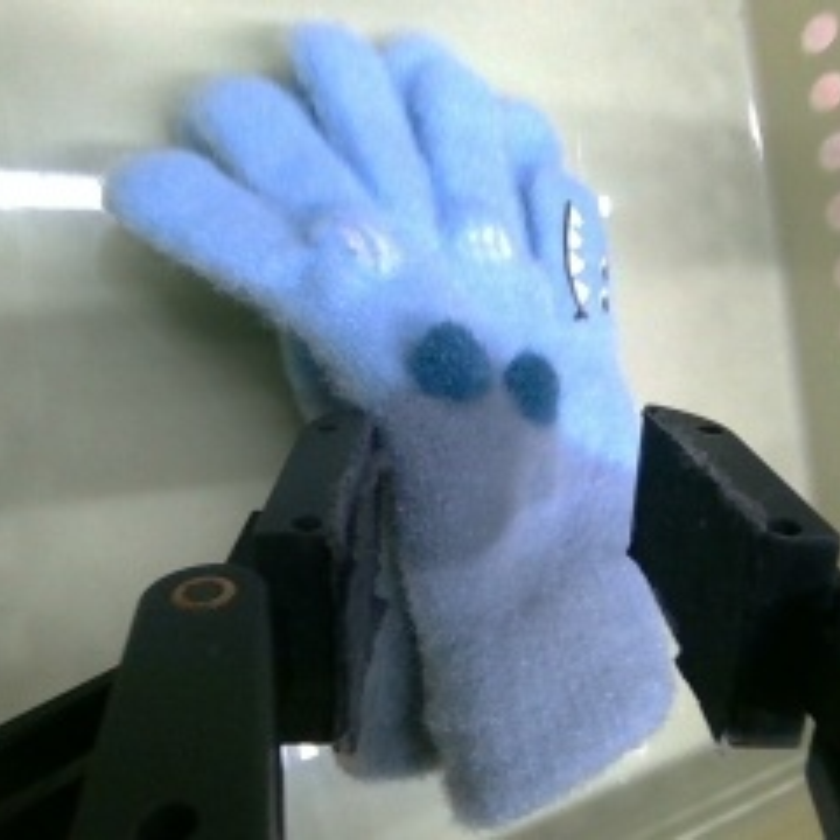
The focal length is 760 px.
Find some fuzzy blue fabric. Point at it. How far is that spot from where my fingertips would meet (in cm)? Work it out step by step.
Where the fingertips would meet: at (509, 470), depth ≈ 11.4 cm
Fuzzy blue fabric: at (365, 201), depth ≈ 12.7 cm
Forward = object depth − fingertip depth = 12.7 − 11.4 = 1.3 cm
Right of the fingertips ≈ -2.3 cm
Down from the fingertips ≈ -4.4 cm
Distance = √(forward² + right² + down²) = √(1.3² + (-2.3)² + (-4.4)²) = 5.1 cm
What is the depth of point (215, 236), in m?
0.114
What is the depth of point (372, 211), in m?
0.125
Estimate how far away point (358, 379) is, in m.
0.104
